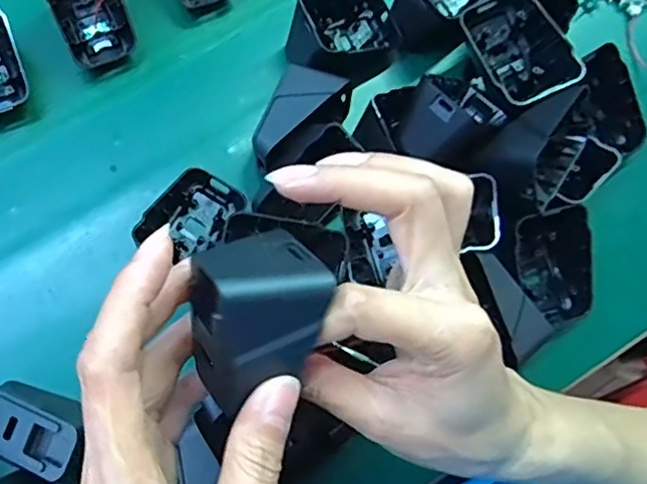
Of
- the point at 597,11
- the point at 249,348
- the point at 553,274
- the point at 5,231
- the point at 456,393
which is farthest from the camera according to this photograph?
the point at 597,11

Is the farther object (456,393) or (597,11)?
(597,11)

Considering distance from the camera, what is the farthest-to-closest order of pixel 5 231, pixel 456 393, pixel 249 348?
pixel 5 231 → pixel 456 393 → pixel 249 348

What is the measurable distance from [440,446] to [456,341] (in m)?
0.05

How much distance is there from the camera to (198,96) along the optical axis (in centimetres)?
38.0

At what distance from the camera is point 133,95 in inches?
14.60

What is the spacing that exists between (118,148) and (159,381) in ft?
0.63

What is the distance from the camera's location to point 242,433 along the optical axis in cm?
19.4

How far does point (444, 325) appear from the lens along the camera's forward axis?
0.686 ft

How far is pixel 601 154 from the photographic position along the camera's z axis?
0.38 meters

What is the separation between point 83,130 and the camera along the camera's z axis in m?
0.35

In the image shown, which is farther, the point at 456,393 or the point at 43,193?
the point at 43,193

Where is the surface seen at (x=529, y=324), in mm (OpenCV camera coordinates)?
(109, 46, 347)

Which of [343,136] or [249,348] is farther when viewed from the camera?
[343,136]

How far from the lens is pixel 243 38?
1.318ft

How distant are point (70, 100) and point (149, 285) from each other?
0.25 metres

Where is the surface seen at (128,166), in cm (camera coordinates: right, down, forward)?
(-12.2, -4.7, 35.2)

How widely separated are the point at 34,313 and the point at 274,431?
19.6cm

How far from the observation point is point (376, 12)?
40.0 centimetres

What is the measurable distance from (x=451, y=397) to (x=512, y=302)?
134mm

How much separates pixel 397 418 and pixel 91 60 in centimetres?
29.3

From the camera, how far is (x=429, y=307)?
0.696ft

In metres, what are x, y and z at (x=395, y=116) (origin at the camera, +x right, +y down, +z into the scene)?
(0.040, -0.074, 0.364)
